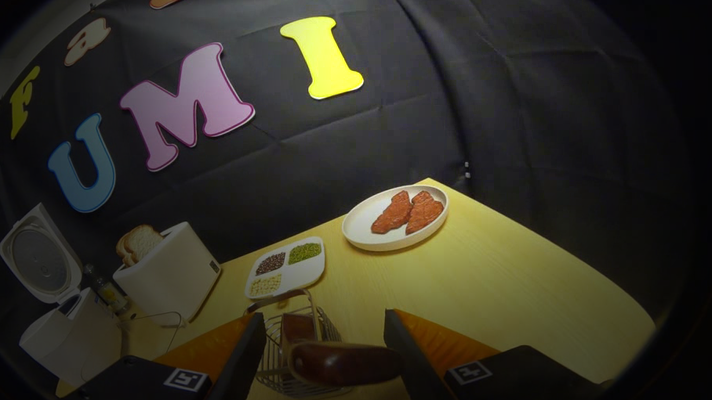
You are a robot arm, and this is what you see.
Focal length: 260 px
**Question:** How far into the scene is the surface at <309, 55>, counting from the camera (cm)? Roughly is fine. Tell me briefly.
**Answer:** 58 cm.

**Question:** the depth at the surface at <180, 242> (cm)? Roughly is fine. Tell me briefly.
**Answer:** About 41 cm.

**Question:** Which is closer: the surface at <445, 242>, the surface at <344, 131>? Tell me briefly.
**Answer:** Pretty sure it's the surface at <445, 242>.

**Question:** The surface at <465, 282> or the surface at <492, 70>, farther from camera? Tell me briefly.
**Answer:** The surface at <492, 70>.

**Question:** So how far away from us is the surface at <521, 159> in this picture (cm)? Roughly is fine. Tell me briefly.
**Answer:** It's 61 cm away.

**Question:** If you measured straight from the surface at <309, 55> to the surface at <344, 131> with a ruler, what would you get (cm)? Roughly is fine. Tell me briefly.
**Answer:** 27 cm

